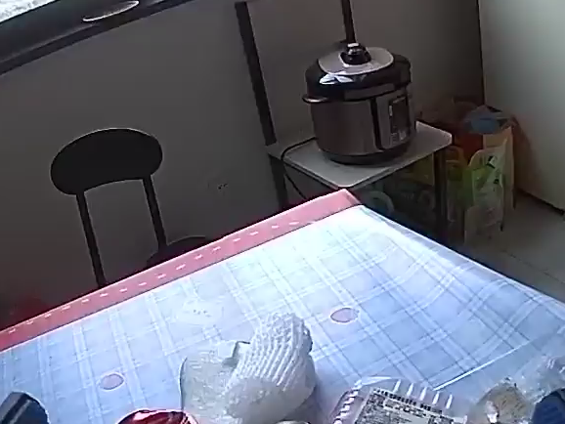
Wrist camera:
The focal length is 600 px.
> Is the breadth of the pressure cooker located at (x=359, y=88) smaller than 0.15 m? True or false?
False
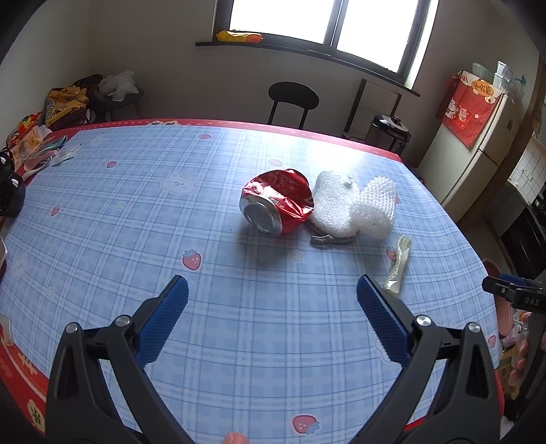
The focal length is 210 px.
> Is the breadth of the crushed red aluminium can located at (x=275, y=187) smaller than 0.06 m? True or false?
False
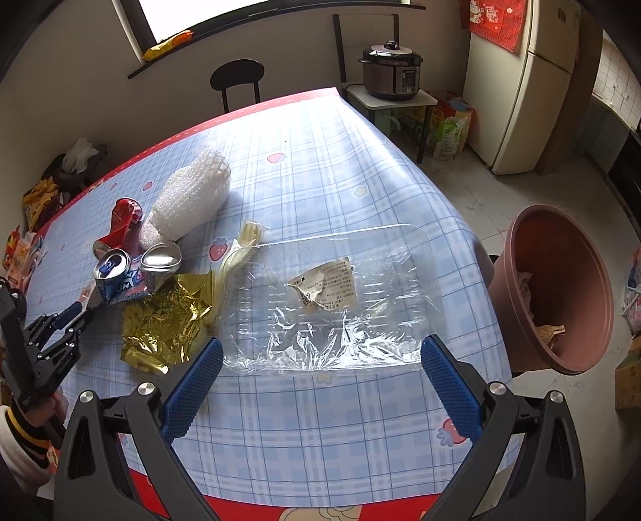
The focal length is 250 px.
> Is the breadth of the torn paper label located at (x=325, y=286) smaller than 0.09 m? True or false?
True
